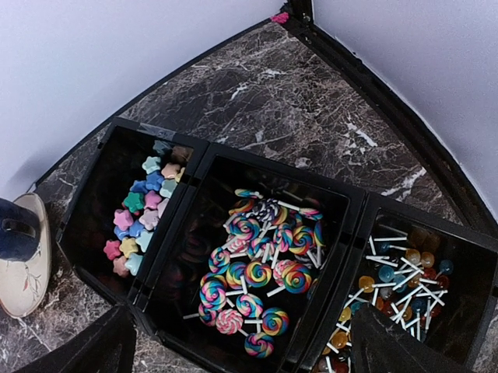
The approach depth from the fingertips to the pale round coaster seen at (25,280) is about 5.8 inches.
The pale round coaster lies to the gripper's left.
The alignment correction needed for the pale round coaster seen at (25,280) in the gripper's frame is 13.3 inches to the left and 6.8 inches down.
